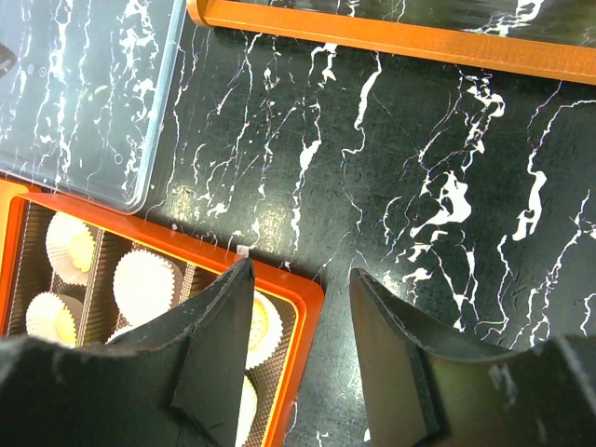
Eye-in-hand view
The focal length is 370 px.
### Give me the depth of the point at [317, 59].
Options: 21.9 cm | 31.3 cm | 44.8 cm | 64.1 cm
31.3 cm

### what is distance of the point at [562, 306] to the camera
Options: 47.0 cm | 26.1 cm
26.1 cm

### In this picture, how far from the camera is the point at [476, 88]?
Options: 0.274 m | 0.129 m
0.274 m

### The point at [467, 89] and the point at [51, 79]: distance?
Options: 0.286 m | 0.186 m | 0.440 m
0.440 m

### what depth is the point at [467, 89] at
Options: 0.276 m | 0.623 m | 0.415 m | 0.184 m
0.276 m

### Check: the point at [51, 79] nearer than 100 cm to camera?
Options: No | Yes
Yes

